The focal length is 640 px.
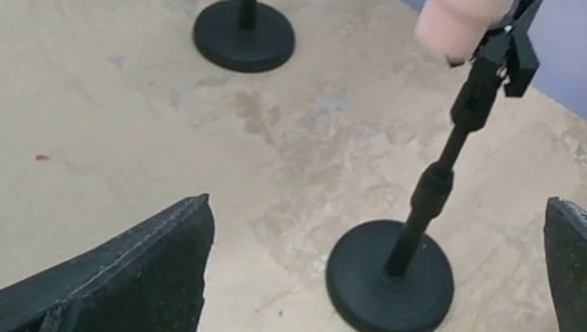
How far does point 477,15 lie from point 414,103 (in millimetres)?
482

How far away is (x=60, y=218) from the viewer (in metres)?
0.554

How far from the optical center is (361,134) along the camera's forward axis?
2.148 feet

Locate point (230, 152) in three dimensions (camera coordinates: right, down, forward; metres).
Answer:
(-0.055, -0.014, 0.618)

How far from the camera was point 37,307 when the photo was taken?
9.4 cm

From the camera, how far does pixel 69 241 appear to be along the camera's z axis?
0.541 m

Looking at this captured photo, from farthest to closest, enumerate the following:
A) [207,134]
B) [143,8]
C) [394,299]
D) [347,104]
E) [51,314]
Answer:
[143,8] > [347,104] > [207,134] > [394,299] > [51,314]

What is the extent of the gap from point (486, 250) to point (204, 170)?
0.879ft

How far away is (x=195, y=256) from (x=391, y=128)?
53.9 centimetres

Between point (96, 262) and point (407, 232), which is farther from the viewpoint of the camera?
point (407, 232)

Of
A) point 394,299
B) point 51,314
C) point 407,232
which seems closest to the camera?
point 51,314

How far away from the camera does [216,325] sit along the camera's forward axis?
1.678ft

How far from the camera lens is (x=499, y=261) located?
57.7 cm

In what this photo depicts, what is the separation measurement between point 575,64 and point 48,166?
0.570 meters

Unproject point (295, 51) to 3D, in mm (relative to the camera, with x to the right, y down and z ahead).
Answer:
(5, -129, 721)

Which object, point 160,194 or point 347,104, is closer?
point 160,194

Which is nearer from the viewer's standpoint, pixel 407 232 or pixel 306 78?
pixel 407 232

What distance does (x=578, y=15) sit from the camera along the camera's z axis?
2.244 ft

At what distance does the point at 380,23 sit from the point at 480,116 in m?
0.423

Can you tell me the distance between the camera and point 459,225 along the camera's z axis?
1.963 ft

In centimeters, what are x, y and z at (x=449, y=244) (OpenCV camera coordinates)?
(14.4, 7.3, 58.3)

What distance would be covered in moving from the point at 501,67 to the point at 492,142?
1.161ft

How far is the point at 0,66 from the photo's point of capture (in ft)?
2.127
